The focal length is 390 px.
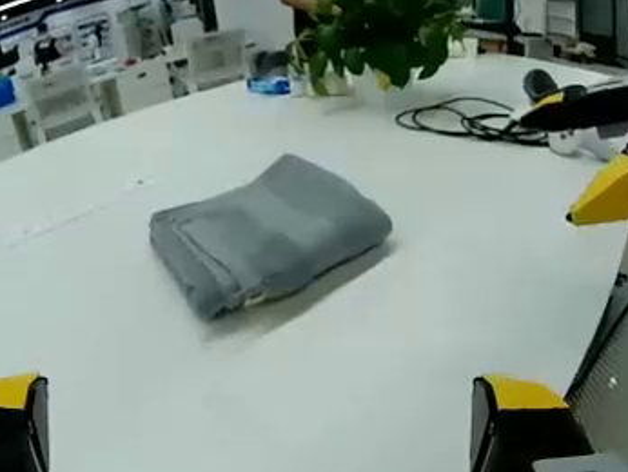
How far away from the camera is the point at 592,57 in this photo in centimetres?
424.1

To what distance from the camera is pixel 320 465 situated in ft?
0.656

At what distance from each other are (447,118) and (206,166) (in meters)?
0.466

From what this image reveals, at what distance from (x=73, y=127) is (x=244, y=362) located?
2.727 meters

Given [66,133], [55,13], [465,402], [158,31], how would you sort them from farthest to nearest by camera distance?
[55,13], [158,31], [66,133], [465,402]

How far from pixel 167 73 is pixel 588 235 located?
2.920 meters

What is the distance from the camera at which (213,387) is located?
25.3 centimetres

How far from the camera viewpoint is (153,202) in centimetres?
50.4

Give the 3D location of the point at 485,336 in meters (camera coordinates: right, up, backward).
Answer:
(0.132, -0.078, -0.269)

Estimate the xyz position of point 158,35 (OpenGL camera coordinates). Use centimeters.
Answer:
(-148.8, 194.7, -316.6)

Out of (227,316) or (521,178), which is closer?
(227,316)

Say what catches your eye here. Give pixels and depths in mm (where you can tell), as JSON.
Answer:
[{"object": "potted plant", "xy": [383, 24], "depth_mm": 663}, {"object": "black cable", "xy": [461, 117]}, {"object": "grey towel", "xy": [271, 233], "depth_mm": 352}]

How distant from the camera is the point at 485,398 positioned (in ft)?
0.315

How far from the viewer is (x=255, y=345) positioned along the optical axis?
285mm

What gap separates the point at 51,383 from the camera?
9.64 inches

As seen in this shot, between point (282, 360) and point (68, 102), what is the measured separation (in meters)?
2.804

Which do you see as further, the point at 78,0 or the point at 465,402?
the point at 78,0

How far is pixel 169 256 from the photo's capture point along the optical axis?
14.11 inches
